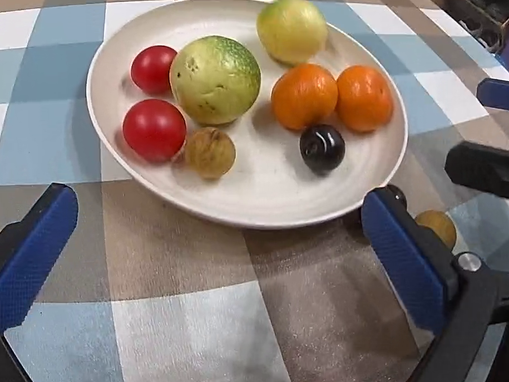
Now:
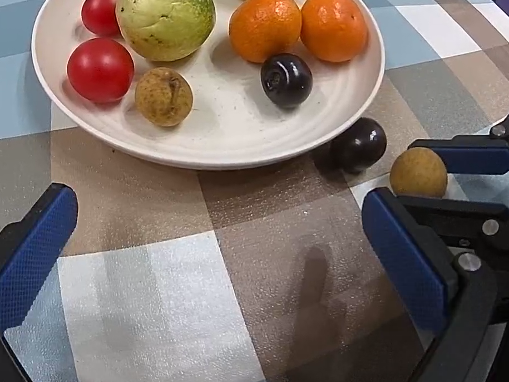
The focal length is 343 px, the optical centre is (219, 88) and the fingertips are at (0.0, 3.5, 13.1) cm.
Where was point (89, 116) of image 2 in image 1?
[142, 170]
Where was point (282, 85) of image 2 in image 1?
[319, 153]
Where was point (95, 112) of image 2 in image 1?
[148, 167]
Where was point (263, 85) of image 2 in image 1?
[301, 151]
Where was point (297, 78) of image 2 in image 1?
[333, 148]
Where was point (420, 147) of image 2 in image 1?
[436, 212]
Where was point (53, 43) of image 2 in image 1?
[104, 94]
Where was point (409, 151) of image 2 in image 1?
[426, 213]
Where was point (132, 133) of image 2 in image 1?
[182, 189]
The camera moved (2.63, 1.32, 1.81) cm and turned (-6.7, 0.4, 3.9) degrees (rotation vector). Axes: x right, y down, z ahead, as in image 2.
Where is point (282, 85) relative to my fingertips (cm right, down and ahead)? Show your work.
Same point in image 1: (319, 153)
Lens distortion: too large to triangulate
Depth by eye: about 17.5 cm
Right of the camera = (x - centre x) * depth / focal length = (282 - 219) * 17.5 / 343 = 3.2 cm
Down from the camera = (y - centre y) * depth / focal length = (85 - 88) * 17.5 / 343 = -0.2 cm
Offset = (right, down, depth) - fingertips = (3.2, -0.2, 17.5) - (0.0, 3.5, 13.1) = (3.2, -3.7, 4.4) cm
Would the fingertips close on that exact spot? no
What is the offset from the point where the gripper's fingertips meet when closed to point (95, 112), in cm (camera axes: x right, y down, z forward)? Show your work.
Same point in image 1: (148, 167)
Lens distortion: small
With the camera's turn undone = (148, 167) rotated by (6.7, -0.4, -3.9) degrees = (151, 130)
Disparity in x = 151 - 95 = 56 px
Pixels from centre = 151 - 219 = -68 px
Depth = (focal length * move right - pixels from centre * move ahead) / disparity = (343 * 2.63 - (-68) * 1.81) / 56 = (902.09 - (-123.08)) / 56 = 1025.17 / 56 = 18.3 cm
Right of the camera: about -6.9 cm
Down from the camera: about 1.3 cm
Offset = (right, down, depth) - fingertips = (-6.9, 1.3, 18.3) - (0.0, 3.5, 13.1) = (-6.9, -2.2, 5.2) cm
Would the fingertips close on that exact spot? no
